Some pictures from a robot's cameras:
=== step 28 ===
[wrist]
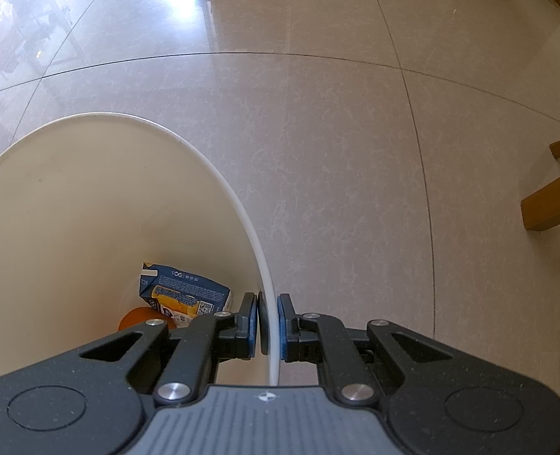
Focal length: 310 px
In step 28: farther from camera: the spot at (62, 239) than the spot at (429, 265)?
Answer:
no
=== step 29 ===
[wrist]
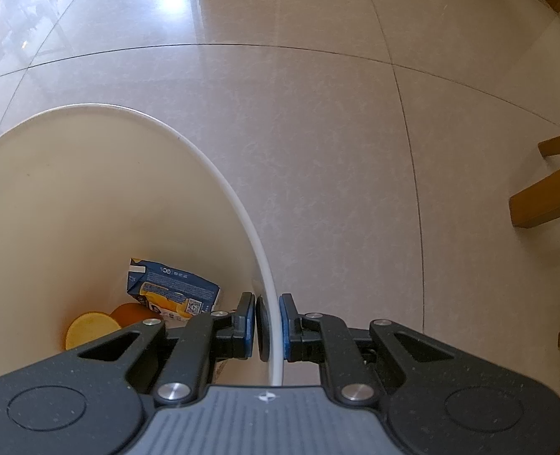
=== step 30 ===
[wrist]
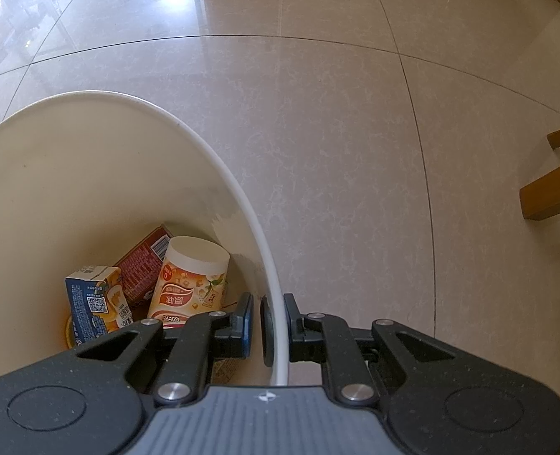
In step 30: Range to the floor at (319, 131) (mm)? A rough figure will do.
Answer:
410
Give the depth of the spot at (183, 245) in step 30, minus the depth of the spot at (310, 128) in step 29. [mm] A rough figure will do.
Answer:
-165
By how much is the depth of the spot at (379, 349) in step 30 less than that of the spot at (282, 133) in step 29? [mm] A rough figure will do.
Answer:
323
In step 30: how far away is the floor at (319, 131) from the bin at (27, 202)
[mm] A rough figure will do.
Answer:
355
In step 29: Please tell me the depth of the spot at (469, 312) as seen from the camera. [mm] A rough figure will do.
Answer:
354
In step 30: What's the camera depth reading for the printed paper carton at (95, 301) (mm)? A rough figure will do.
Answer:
217
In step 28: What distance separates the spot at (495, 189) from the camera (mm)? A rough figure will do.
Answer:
408
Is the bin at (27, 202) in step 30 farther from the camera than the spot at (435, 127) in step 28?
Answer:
no
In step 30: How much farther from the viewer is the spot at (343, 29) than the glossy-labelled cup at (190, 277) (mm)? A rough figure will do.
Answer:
223
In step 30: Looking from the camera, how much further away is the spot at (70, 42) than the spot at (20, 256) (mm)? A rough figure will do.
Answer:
268
